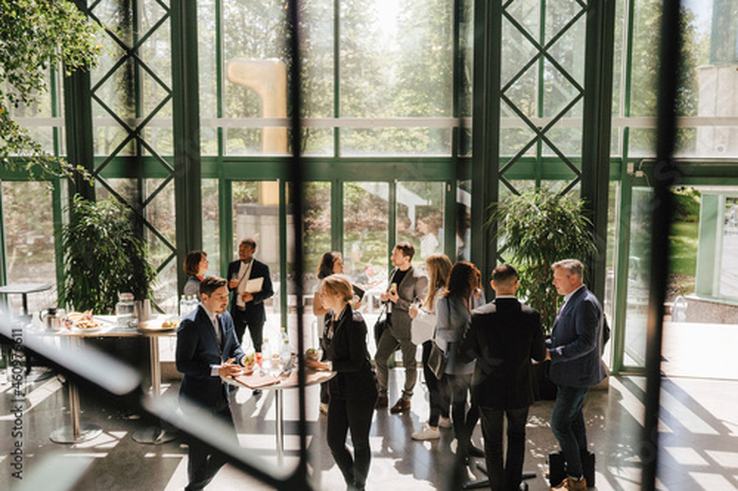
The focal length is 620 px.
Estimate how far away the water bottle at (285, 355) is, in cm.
403.5
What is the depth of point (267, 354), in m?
4.121
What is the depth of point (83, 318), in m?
5.117
